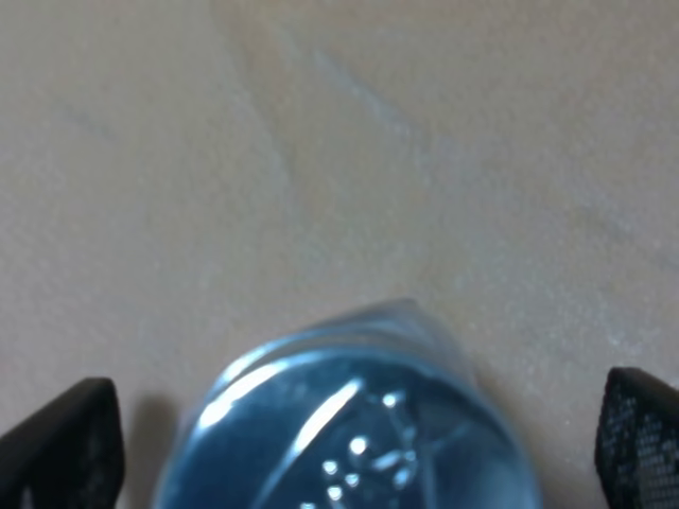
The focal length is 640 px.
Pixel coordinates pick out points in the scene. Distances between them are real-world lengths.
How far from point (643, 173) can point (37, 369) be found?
13.7 cm

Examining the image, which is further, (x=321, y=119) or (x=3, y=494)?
(x=321, y=119)

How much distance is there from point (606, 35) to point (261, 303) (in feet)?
0.322

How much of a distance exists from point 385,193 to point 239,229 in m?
0.033

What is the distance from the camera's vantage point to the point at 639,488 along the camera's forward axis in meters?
0.097

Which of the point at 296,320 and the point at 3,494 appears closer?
the point at 3,494

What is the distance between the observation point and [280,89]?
144mm

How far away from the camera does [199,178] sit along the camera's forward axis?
14.1 cm

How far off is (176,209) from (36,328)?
3.8 centimetres

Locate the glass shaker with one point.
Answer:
(349, 424)

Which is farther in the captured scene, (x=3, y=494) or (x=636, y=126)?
(x=636, y=126)

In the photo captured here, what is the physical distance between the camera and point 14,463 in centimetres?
8.0

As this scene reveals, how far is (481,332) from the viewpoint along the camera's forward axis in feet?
0.458

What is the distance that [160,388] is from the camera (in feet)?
0.445

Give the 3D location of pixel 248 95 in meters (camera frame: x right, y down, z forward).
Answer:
(-0.021, -0.035, 0.143)

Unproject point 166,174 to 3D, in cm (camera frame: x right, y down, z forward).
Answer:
(-3.8, -1.8, 14.1)

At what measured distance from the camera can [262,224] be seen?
0.140 meters

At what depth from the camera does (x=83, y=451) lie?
9.6 cm
